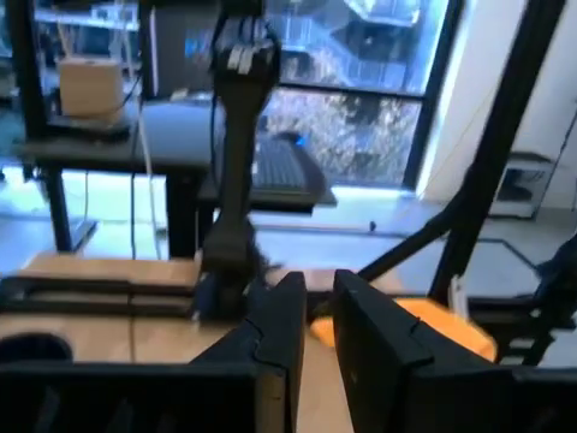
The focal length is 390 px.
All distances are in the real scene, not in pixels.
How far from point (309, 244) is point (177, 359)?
219.7 centimetres

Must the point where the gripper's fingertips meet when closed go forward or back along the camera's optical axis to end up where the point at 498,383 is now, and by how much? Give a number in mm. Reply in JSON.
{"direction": "back", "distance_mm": 73}

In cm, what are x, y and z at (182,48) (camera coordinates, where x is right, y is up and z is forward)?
(-22.1, 34.8, 80.6)

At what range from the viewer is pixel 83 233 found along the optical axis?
87.55 inches

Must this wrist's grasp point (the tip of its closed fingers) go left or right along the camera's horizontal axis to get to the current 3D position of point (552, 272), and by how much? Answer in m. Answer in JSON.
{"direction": "right", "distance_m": 0.472}

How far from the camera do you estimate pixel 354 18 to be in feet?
10.568

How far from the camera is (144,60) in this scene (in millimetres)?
723

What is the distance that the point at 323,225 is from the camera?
3.013 metres

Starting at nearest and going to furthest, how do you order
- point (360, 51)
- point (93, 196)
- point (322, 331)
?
point (322, 331), point (93, 196), point (360, 51)

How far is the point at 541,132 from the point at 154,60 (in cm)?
371.0

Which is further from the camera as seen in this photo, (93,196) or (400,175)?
(400,175)

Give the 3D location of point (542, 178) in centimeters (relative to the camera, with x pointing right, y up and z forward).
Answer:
(228.7, 34.0, 350.1)

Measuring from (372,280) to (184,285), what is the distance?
33.4 centimetres

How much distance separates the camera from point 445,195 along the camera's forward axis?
370.2 centimetres

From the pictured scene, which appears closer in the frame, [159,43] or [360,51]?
[159,43]

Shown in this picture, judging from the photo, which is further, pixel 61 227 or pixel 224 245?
pixel 61 227

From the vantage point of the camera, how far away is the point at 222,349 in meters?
0.062

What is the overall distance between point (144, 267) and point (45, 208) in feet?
7.861

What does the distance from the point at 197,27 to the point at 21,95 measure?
0.437 metres

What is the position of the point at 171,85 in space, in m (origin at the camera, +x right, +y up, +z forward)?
(-0.242, 0.269, 0.801)

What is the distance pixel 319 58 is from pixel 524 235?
2281mm

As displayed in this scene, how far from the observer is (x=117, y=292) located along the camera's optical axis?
0.672m

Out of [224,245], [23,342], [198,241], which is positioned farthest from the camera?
[198,241]

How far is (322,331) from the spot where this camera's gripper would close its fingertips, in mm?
561

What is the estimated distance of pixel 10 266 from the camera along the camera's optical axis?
6.854 feet

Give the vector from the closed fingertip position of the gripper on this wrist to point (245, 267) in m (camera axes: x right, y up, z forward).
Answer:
(-0.074, -0.058, 0.483)

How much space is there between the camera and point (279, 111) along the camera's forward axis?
349.4 cm
